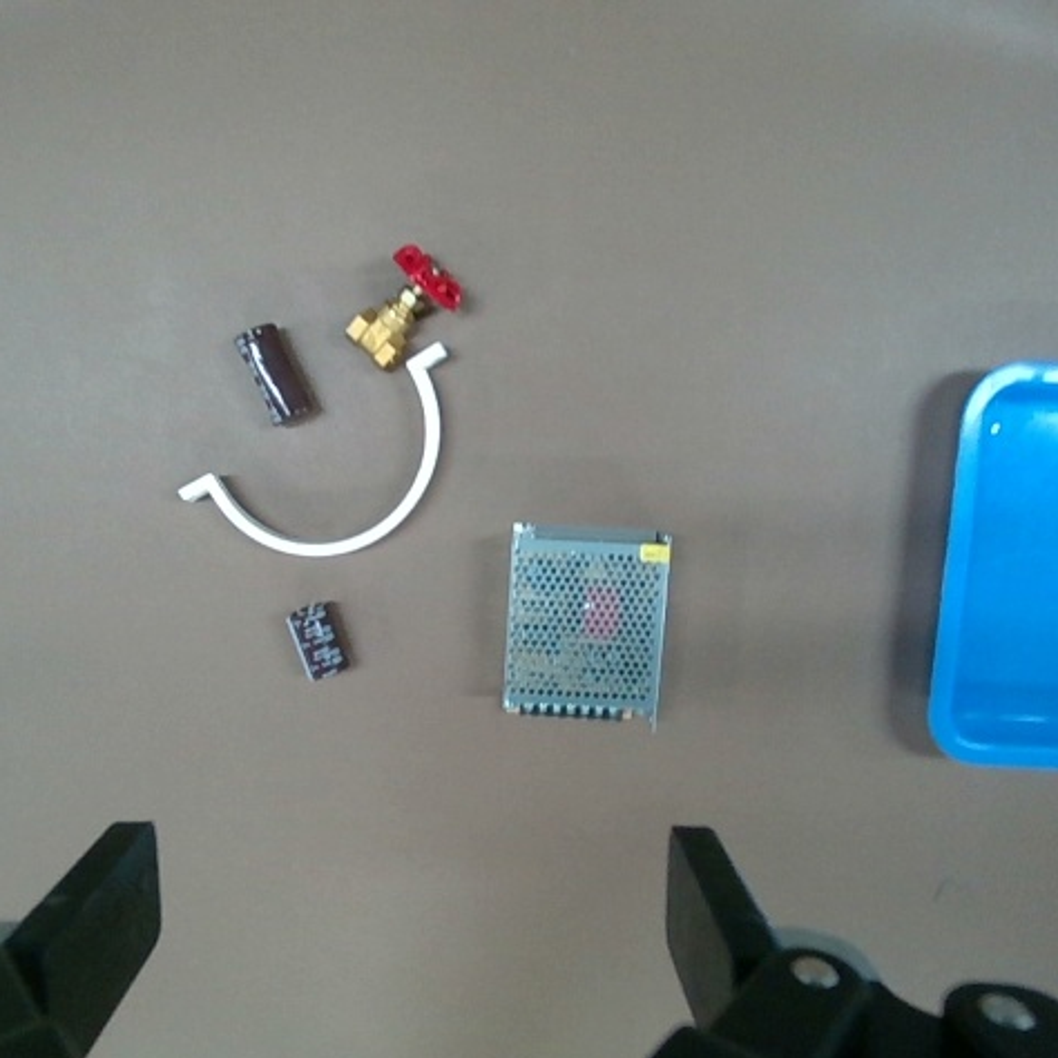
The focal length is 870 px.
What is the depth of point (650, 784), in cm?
60.8
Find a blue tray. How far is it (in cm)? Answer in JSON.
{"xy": [1052, 675], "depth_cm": 59.1}
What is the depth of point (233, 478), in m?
0.589
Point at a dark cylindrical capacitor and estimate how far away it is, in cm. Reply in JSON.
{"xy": [289, 400], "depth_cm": 55.8}
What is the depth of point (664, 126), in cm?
55.4
